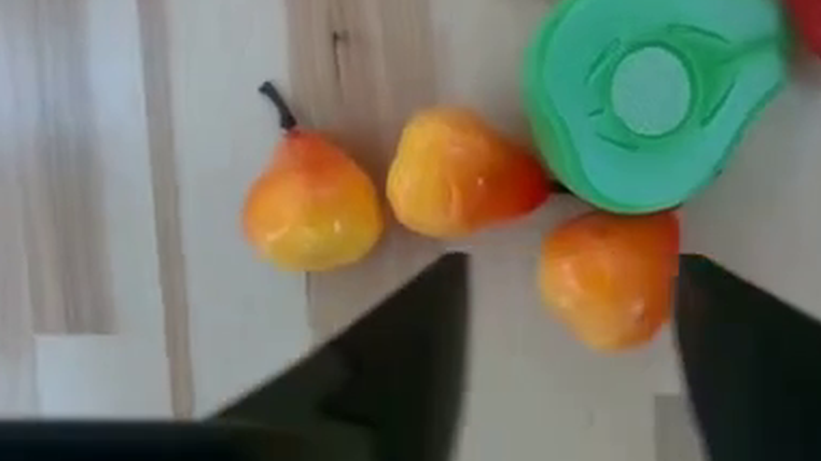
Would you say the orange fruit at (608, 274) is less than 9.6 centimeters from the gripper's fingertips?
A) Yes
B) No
A) Yes
